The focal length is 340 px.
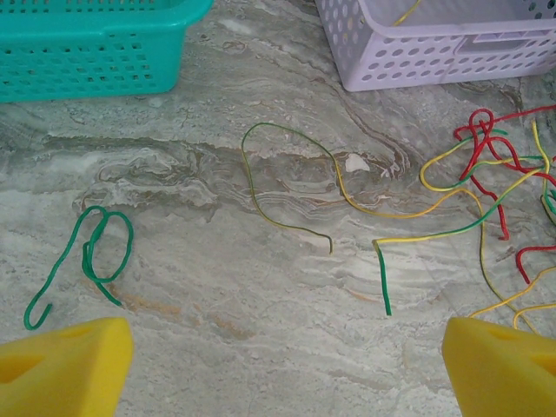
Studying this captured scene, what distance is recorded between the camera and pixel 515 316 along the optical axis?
257 millimetres

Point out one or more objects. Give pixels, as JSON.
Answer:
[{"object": "green cable", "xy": [96, 253]}]

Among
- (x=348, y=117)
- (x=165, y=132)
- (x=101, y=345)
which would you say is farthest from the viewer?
(x=348, y=117)

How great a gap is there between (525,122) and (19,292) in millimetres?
459

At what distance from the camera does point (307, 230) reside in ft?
0.837

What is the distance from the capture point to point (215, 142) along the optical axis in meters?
0.284

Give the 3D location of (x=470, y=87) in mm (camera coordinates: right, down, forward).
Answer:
(193, -125, 346)

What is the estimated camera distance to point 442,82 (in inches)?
13.16

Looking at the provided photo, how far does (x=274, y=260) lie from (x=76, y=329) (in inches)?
7.11

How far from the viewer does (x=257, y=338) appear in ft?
0.777

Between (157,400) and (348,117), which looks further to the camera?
(348,117)

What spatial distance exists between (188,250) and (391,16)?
12.52 inches

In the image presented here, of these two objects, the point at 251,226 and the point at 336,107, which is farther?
the point at 336,107

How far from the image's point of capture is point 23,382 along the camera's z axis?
2.36 inches

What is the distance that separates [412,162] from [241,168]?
0.152 metres

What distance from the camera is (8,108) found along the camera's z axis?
0.880ft

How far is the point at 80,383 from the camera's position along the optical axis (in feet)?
0.238

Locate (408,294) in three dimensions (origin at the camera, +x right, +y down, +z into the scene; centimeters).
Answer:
(9.8, 6.6, 26.3)
